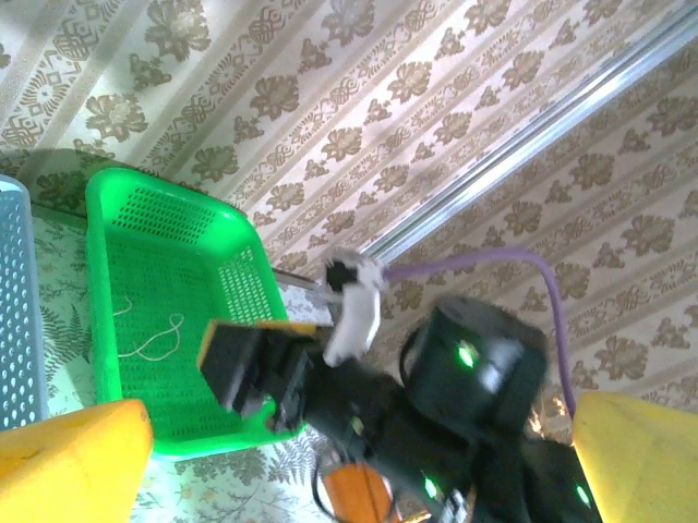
Is the point at <313, 56> less than 0.28 meters from the camera? Yes or no?
No
What's the camera's distance to the point at <610, 244>? No need to be exact.
0.68 meters
The point at <635, 193> to the point at <313, 56>, how far? No need to be exact.
0.54 meters
How far is the point at <635, 193> from me, looking through this camera? No need to be exact.
0.67 meters
Which of these two is further from the camera: the point at <40, 59>, the point at <465, 415>?
The point at <40, 59>
Range to the point at <188, 291>? No need to be exact.
0.64 meters
For this image, is the point at <82, 87> less than 0.2 meters away from the camera? Yes or no?
No
How far does the point at <82, 87> sit from the point at <610, 244>? No need to be exact.
0.76 meters
